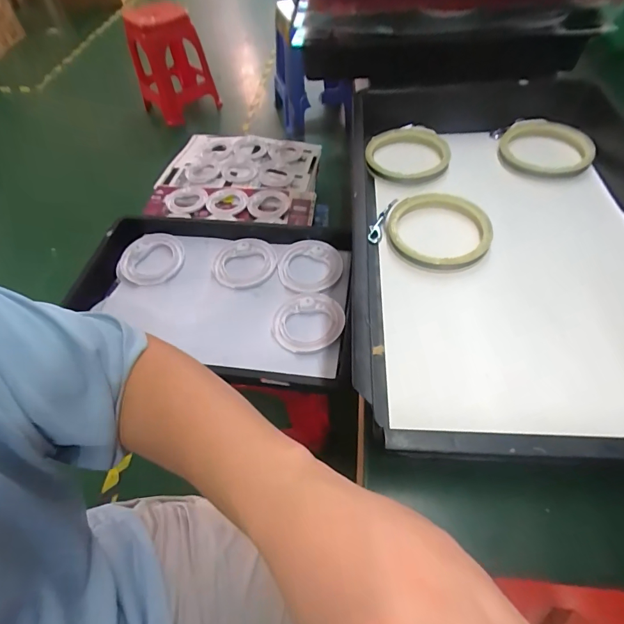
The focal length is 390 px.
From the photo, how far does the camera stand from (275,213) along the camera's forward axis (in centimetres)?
126.5

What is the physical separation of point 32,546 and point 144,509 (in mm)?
191

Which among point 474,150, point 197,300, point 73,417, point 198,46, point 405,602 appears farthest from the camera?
point 198,46

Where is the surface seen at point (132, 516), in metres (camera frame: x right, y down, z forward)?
(-0.206, 0.235, 0.451)

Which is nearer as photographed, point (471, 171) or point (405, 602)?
point (405, 602)

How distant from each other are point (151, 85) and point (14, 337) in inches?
80.89

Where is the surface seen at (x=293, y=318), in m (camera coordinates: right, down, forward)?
(-0.035, 0.011, 0.748)

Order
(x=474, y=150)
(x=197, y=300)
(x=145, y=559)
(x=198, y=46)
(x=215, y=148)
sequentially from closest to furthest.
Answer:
(x=145, y=559) < (x=474, y=150) < (x=197, y=300) < (x=215, y=148) < (x=198, y=46)

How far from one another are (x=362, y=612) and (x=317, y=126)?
215.5 cm

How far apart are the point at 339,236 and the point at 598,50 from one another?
2.961ft

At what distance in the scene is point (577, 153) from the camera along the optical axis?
537 mm

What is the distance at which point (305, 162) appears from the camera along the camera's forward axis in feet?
4.911

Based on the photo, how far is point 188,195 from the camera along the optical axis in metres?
1.291

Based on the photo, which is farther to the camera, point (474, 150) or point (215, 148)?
point (215, 148)

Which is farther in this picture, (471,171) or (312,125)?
(312,125)

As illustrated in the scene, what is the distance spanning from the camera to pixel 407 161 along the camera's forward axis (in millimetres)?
601

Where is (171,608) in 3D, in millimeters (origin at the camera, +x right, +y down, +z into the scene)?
(-143, 301, 399)

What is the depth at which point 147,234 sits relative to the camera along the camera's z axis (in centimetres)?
87.8

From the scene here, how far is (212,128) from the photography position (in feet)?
6.691

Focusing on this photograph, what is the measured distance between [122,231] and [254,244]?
0.988 ft

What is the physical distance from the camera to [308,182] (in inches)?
58.72

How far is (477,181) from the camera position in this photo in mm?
758

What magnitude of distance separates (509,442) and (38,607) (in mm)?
364
